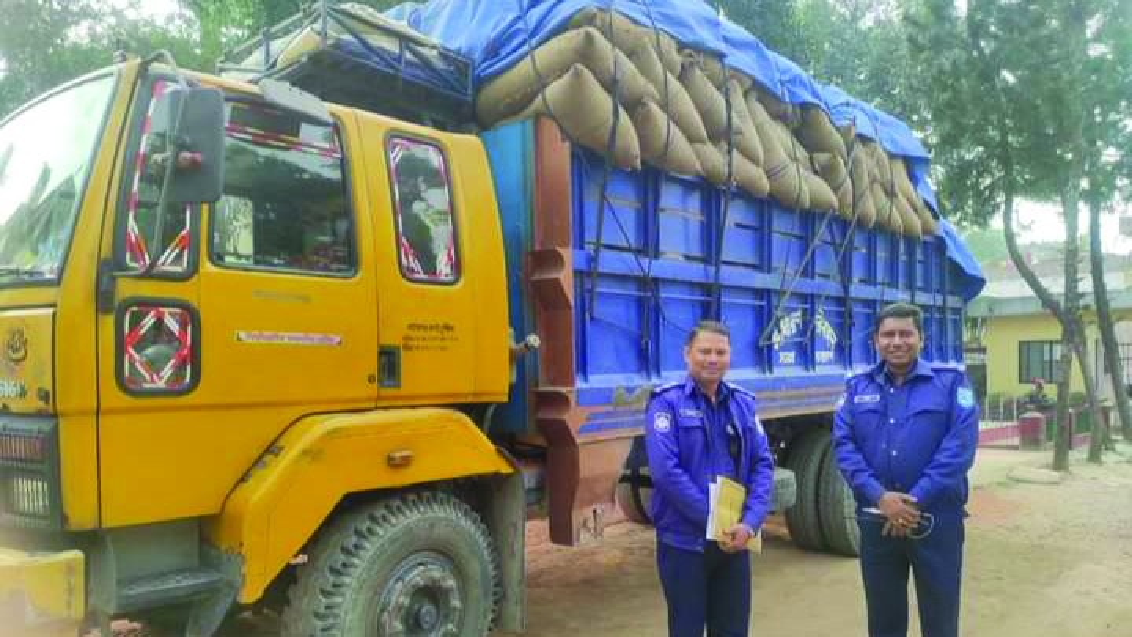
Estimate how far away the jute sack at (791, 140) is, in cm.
579.5
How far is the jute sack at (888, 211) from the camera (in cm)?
672.7
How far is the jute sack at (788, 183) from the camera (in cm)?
560.9
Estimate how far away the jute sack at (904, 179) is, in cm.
711.3
